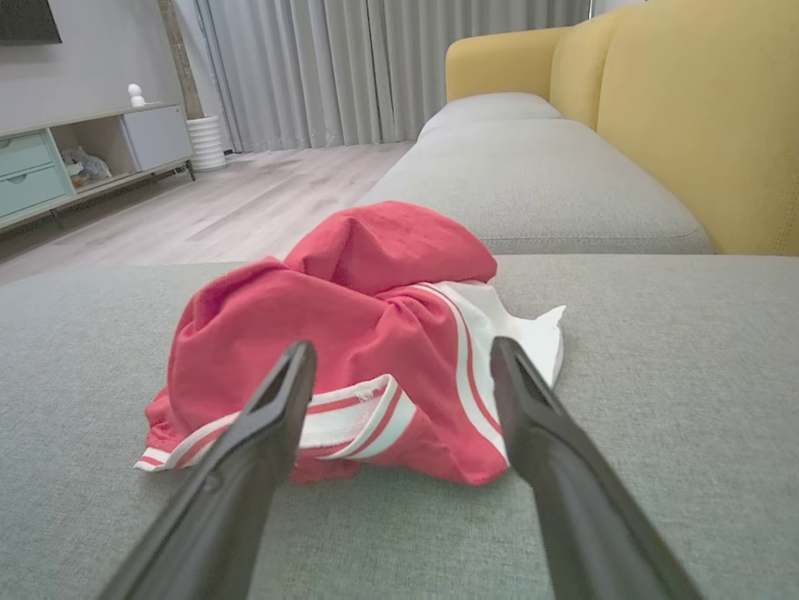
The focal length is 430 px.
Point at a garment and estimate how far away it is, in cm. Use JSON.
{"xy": [353, 335], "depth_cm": 19.9}
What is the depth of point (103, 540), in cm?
20.0
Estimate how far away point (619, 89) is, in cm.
116.0
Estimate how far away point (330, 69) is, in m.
3.417
